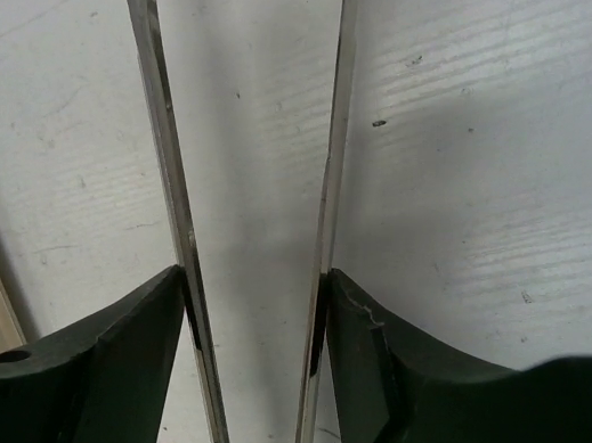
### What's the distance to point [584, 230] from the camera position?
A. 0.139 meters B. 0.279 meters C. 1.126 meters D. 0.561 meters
A. 0.139 meters

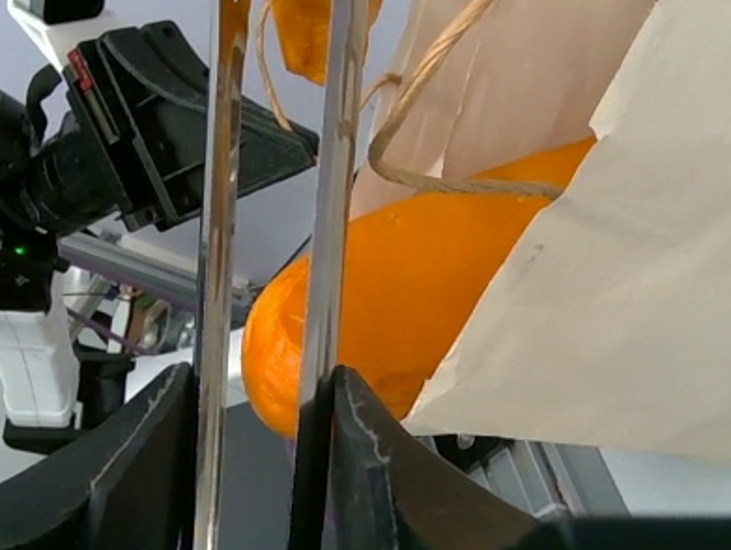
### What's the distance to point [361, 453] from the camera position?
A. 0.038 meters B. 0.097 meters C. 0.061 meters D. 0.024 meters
B. 0.097 meters

